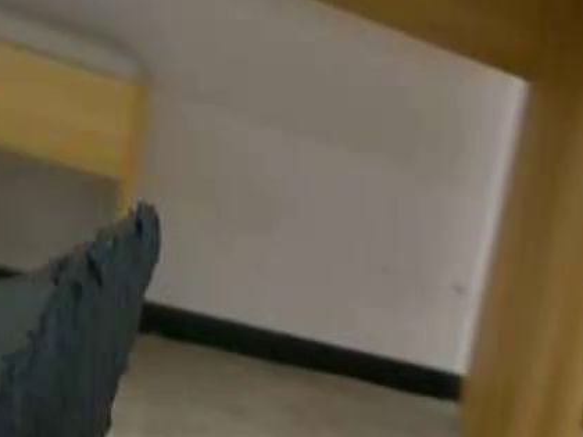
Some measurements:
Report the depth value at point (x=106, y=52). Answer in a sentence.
Looking through the camera, point (x=106, y=52) is about 108.6 cm away.
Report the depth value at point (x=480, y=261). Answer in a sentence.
Looking through the camera, point (x=480, y=261) is about 144.4 cm away.
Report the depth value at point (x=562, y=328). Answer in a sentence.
Looking through the camera, point (x=562, y=328) is about 105.2 cm away.
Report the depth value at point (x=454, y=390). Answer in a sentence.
Looking through the camera, point (x=454, y=390) is about 143.8 cm away.
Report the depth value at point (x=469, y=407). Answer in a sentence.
Looking through the camera, point (x=469, y=407) is about 130.8 cm away.
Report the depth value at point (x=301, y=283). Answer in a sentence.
Looking through the camera, point (x=301, y=283) is about 140.5 cm away.
